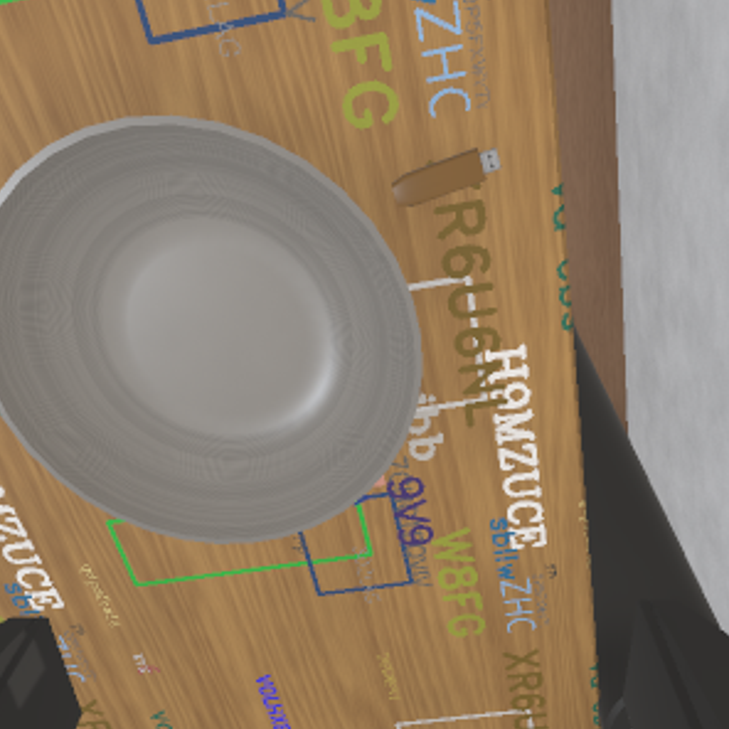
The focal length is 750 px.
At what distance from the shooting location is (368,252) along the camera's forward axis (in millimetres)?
306

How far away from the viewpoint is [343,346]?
0.34m

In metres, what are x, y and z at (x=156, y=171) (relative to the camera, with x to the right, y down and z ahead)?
(-0.080, -0.073, 0.312)

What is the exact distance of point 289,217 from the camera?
12.54 inches

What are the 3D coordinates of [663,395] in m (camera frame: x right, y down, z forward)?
(0.336, 0.036, 0.823)

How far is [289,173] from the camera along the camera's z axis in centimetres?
29.7

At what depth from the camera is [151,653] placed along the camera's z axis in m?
0.43

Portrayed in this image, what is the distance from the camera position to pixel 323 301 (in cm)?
33.8

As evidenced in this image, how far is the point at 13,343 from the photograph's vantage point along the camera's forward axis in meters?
0.34

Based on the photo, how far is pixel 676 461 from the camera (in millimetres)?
799

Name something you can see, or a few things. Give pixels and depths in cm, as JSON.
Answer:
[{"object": "bowl", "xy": [193, 328], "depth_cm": 34.8}, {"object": "plug", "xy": [444, 176], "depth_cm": 31.1}]
